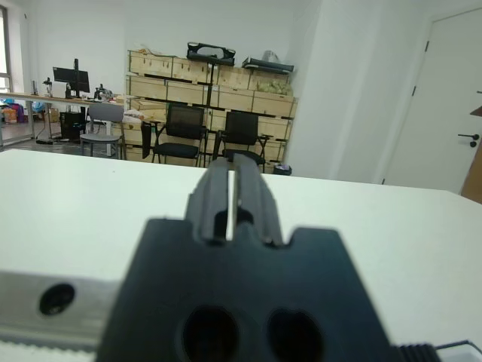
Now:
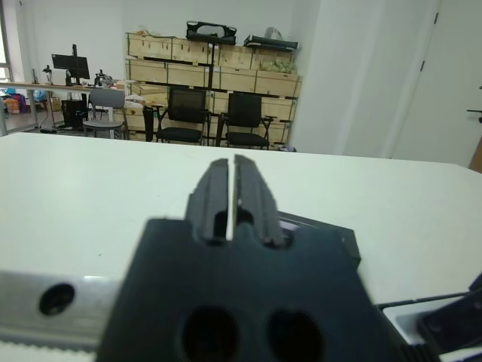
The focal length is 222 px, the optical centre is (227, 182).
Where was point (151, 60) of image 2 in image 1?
[151, 77]
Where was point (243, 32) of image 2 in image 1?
[242, 54]
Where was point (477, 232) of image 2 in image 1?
[473, 267]
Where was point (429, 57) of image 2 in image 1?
[420, 83]
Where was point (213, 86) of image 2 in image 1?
[211, 104]
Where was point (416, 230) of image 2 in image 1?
[413, 266]
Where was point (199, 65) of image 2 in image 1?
[198, 83]
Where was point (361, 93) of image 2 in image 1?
[355, 116]
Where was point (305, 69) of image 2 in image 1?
[300, 91]
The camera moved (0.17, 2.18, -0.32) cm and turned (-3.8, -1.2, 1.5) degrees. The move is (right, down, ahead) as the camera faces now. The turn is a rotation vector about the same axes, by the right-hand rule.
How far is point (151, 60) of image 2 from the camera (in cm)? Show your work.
Same point in image 1: (151, 77)
Lens distortion: small
Without the rotation = (151, 77) rotated by (3.8, 1.2, -1.5) degrees = (151, 61)
Parallax in y = 61 − 60 = 1 px, too small to triangulate
Estimated depth ≈ 275.5 cm
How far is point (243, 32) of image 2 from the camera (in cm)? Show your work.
Same point in image 1: (242, 54)
Lens distortion: small
Without the rotation = (242, 54) rotated by (3.8, 1.2, -1.5) degrees = (244, 33)
Parallax in x = 244 − 243 = 1 px, too small to triangulate
Estimated depth ≈ 319.1 cm
